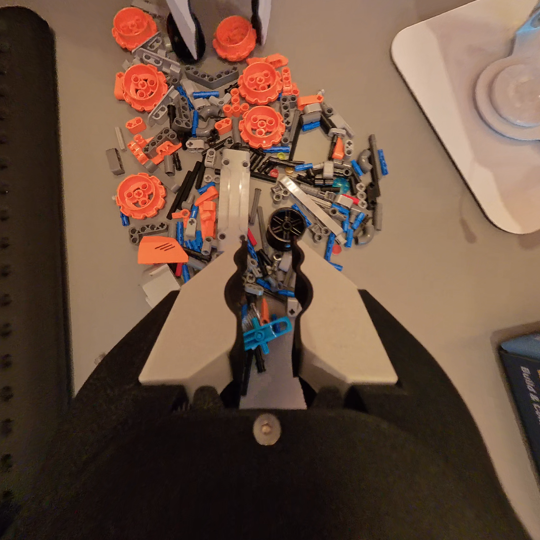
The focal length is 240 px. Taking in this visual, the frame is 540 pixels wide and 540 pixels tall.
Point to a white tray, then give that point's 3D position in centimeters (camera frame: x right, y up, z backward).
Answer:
[465, 110], at (18.3, 14.9, -21.9)

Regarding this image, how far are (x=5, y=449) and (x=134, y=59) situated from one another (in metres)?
0.33

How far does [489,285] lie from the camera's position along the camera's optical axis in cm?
20.3

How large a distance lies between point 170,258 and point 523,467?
0.32 m

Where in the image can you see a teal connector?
[264, 331]

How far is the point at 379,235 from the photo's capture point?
0.21 meters

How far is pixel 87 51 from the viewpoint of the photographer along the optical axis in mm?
224

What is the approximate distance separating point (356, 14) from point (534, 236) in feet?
0.89

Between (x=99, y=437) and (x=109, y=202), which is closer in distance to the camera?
(x=99, y=437)

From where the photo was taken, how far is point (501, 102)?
0.21m

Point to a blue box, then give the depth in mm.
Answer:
(529, 396), 175 mm

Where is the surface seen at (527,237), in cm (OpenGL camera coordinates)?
(22.6, 2.9, -20.8)

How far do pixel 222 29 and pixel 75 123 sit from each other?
0.16 metres

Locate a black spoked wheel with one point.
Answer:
[285, 225]

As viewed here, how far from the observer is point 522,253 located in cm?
20.6

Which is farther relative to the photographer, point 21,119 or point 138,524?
point 21,119

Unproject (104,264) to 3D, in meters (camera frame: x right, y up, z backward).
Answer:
(-0.139, 0.005, -0.200)

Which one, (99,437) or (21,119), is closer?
(99,437)

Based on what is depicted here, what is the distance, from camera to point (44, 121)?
20.3cm

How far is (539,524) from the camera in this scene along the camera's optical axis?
179 millimetres

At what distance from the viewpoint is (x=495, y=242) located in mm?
208
